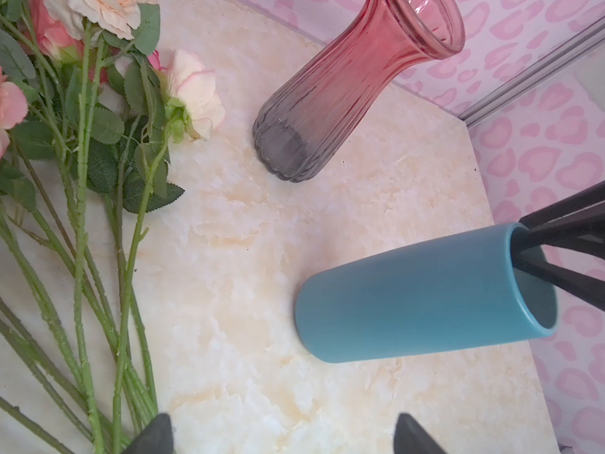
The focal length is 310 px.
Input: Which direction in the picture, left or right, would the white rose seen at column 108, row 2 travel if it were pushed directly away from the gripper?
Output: Left
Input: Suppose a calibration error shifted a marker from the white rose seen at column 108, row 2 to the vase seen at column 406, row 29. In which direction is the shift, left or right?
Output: Right
